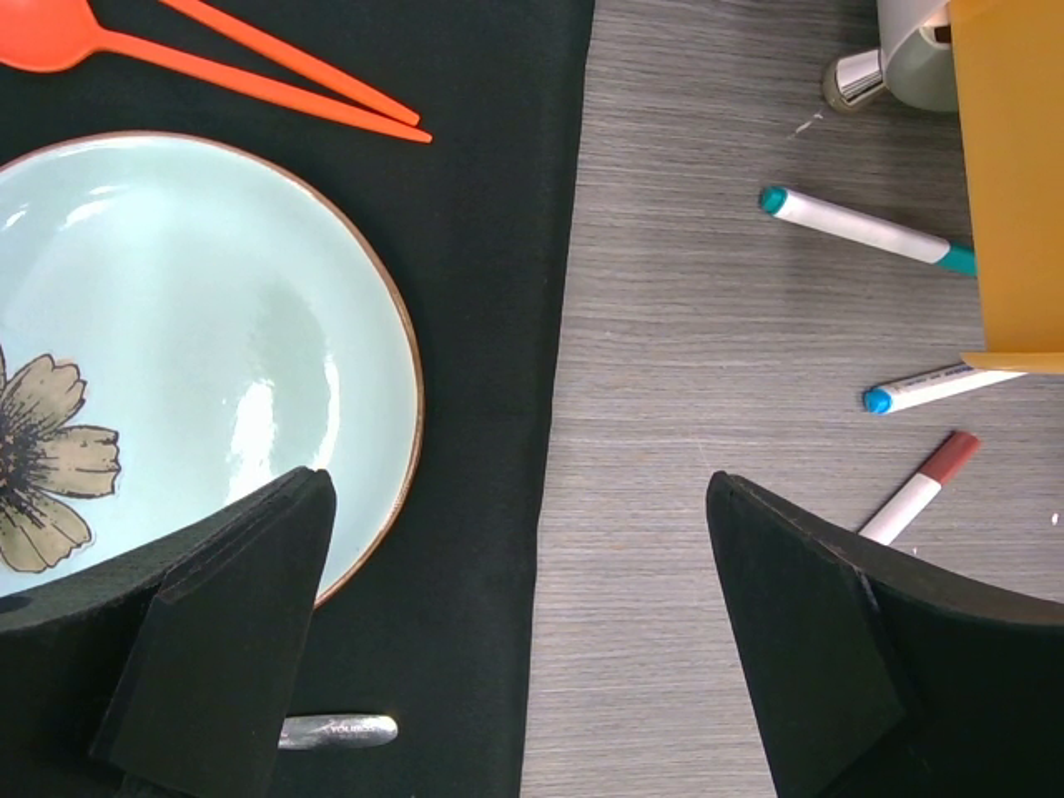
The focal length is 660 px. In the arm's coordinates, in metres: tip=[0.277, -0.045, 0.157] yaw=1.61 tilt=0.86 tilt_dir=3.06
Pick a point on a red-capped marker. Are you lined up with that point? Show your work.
Red-capped marker: at (955, 453)
Spot straight below the gripper: (481, 436)
Error right in the image ≈ 0.232 m
Error up in the image ≈ -0.011 m
Image right, in the arm's axes = (cos(yaw), sin(yaw)) = (cos(1.61), sin(1.61)) = (-0.039, 0.999)
Image up, in the arm's axes = (-sin(yaw), cos(yaw)) = (-0.999, -0.039)
Move = error right × image right + error up × image up = 0.232 × (-0.039, 0.999) + (-0.011) × (-0.999, -0.039) = (0.002, 0.232) m
Goal = tip + move = (0.277, -0.045) + (0.002, 0.232) = (0.279, 0.187) m
Length of the move = √(0.002² + 0.232²) = 0.232 m
Lined up (within 0.02 m)? 0.232 ≥ 0.02, so no
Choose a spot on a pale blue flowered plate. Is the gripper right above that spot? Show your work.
Pale blue flowered plate: at (208, 333)
Spot straight below the gripper: (481, 436)
Error right in the image ≈ -0.109 m
Error up in the image ≈ 0.043 m
Image right, in the arm's axes = (cos(yaw), sin(yaw)) = (cos(1.61), sin(1.61)) = (-0.039, 0.999)
Image up, in the arm's axes = (-sin(yaw), cos(yaw)) = (-0.999, -0.039)
Move = error right × image right + error up × image up = -0.109 × (-0.039, 0.999) + 0.043 × (-0.999, -0.039) = (-0.039, -0.111) m
Goal = tip + move = (0.277, -0.045) + (-0.039, -0.111) = (0.238, -0.156) m
Length of the move = √((-0.039)² + (-0.111)²) = 0.118 m
Lined up (within 0.02 m)? 0.118 ≥ 0.02, so no
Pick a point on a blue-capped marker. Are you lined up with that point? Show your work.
Blue-capped marker: at (782, 203)
Spot straight below the gripper: (481, 436)
Error right in the image ≈ 0.136 m
Error up in the image ≈ 0.104 m
Image right, in the arm's axes = (cos(yaw), sin(yaw)) = (cos(1.61), sin(1.61)) = (-0.039, 0.999)
Image up, in the arm's axes = (-sin(yaw), cos(yaw)) = (-0.999, -0.039)
Move = error right × image right + error up × image up = 0.136 × (-0.039, 0.999) + 0.104 × (-0.999, -0.039) = (-0.109, 0.132) m
Goal = tip + move = (0.277, -0.045) + (-0.109, 0.132) = (0.168, 0.087) m
Length of the move = √((-0.109)² + 0.132²) = 0.171 m
Lined up (within 0.02 m)? 0.171 ≥ 0.02, so no
